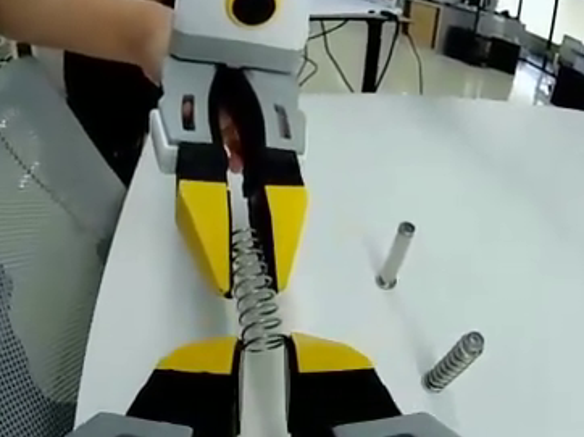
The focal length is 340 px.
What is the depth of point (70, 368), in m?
0.198
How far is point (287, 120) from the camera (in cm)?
18.0
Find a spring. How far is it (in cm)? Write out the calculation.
Position in the image: (255, 295)
Edge pixels: (232, 293), (270, 286)
Apparent span = √((270 − 232)² + (293 − 286)²) = 39 px
True span ≈ 1.6 cm
Depth = focal length × true span / apparent span = 340 × 1.6 / 39 = 13.9 cm
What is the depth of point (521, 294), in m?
0.212
